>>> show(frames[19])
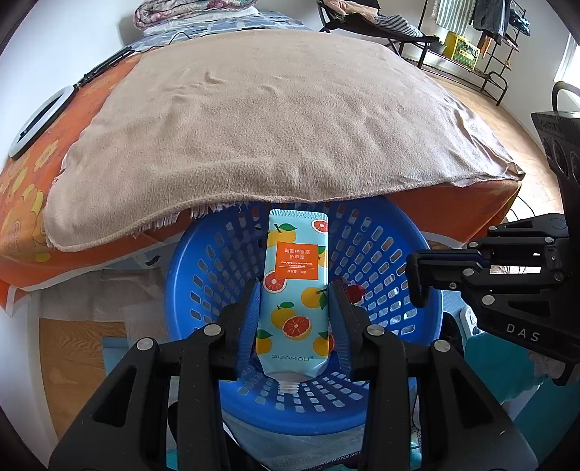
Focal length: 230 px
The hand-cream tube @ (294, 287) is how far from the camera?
11.5 centimetres.
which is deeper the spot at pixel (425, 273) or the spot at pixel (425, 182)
The spot at pixel (425, 182).
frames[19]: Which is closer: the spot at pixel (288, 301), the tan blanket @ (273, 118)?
The spot at pixel (288, 301).
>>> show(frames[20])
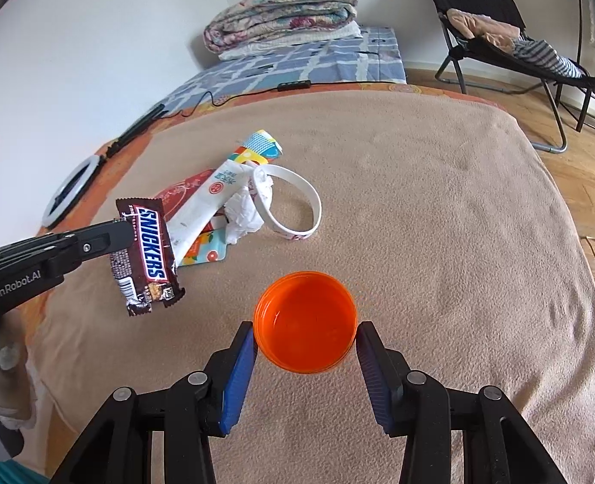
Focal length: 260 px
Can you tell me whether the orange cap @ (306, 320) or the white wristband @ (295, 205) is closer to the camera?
The orange cap.
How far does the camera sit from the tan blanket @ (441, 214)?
19.8 centimetres.
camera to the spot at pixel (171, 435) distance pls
4.7 centimetres.
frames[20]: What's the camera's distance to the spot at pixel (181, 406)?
5.9 centimetres.
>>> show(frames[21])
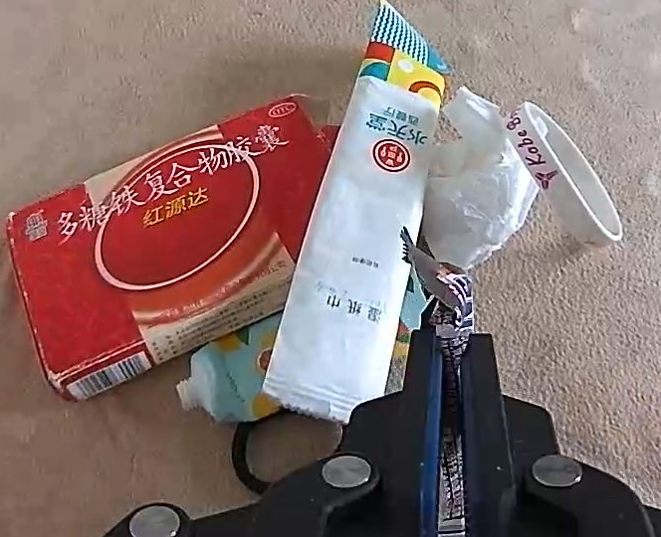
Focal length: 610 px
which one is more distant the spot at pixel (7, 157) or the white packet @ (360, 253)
The spot at pixel (7, 157).
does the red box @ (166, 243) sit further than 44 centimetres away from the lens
No.
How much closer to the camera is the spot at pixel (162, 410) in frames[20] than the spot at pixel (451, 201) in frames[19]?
21.0 centimetres.
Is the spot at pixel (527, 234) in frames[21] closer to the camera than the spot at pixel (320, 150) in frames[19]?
No.
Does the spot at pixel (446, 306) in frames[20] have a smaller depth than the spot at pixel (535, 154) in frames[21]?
Yes.
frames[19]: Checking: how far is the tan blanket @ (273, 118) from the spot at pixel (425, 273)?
17.4 centimetres.
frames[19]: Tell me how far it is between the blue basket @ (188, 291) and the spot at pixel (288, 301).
12.3 centimetres.
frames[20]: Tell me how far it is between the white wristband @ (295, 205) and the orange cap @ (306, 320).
14.1 centimetres.
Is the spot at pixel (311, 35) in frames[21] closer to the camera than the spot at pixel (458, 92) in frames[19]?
Yes.
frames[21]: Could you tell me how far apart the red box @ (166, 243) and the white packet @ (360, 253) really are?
6.9 centimetres.
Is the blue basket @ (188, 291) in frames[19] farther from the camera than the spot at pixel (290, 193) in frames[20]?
No.
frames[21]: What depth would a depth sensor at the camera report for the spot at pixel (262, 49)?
29.0 centimetres.
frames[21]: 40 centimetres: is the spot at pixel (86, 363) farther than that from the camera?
No.
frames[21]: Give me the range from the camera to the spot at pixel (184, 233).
21.4 centimetres.
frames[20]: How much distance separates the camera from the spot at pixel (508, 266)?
15.7 centimetres.
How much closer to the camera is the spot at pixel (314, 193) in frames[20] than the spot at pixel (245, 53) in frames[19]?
5.9 centimetres.
